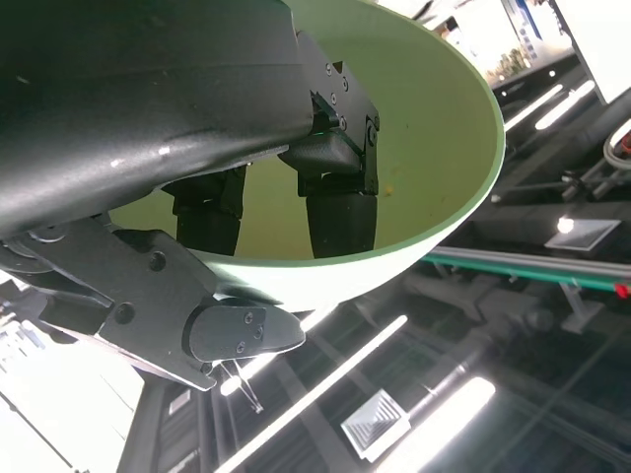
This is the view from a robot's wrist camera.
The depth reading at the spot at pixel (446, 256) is 4.76 m.
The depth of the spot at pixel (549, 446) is 2.73 m.
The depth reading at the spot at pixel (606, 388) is 2.81 m.
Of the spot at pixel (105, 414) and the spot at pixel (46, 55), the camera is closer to the spot at pixel (46, 55).
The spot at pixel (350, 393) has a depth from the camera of 4.19 m.
